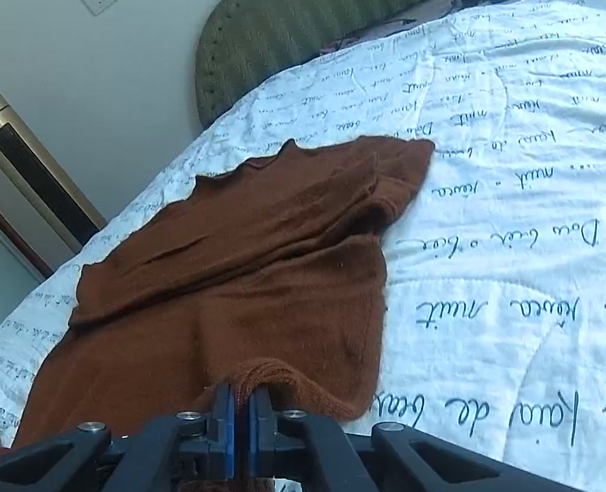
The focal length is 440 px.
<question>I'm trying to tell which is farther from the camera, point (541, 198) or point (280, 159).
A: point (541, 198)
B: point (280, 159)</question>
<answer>B</answer>
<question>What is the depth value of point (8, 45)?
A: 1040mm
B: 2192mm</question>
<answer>A</answer>
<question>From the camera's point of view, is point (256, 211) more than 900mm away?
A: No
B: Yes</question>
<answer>A</answer>
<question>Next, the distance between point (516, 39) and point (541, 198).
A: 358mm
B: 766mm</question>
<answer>A</answer>
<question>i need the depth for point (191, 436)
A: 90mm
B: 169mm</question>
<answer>A</answer>
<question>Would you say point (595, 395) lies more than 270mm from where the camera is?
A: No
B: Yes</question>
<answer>A</answer>
